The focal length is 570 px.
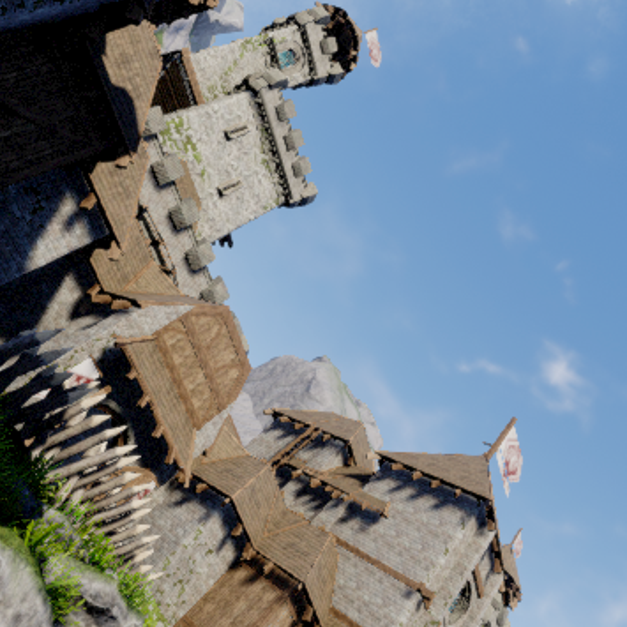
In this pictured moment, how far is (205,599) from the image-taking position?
77.8ft

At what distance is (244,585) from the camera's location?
23759mm

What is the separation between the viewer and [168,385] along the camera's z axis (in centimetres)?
2071

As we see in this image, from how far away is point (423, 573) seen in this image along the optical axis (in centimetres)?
2552

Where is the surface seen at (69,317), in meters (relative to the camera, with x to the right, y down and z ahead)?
(-8.82, 0.05, 21.04)

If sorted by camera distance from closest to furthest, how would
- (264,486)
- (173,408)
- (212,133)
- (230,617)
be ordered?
(173,408) → (230,617) → (264,486) → (212,133)

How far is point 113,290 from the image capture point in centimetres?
2178

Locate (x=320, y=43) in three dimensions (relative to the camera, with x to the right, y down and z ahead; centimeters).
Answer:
(75, -2580, 5209)

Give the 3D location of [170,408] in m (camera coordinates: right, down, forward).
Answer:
(-5.05, 3.33, 20.70)

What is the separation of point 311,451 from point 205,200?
70.0ft

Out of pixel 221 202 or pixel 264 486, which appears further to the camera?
pixel 221 202

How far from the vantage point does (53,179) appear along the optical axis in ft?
55.5

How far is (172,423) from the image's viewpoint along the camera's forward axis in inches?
814

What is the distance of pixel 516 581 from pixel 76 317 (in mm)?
64155

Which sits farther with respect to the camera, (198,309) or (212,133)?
(212,133)

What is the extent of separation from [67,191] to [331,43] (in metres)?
42.7

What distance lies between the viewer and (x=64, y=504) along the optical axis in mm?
12760

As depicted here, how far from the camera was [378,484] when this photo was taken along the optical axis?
30.5m

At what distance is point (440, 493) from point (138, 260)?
18.5 metres

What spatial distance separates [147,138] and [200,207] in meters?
9.93

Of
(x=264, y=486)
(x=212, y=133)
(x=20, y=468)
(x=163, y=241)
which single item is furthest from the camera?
(x=212, y=133)

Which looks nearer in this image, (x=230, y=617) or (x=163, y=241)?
(x=230, y=617)

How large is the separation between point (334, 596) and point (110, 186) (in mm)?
19635
